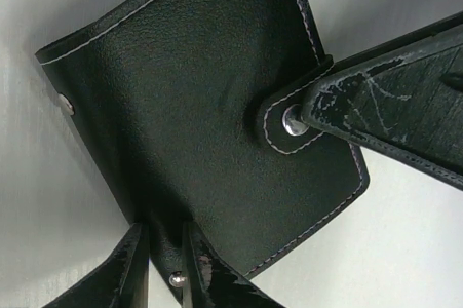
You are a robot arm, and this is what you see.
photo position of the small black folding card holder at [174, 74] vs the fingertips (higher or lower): higher
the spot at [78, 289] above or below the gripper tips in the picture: below
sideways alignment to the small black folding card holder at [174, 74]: right: 0.3 cm
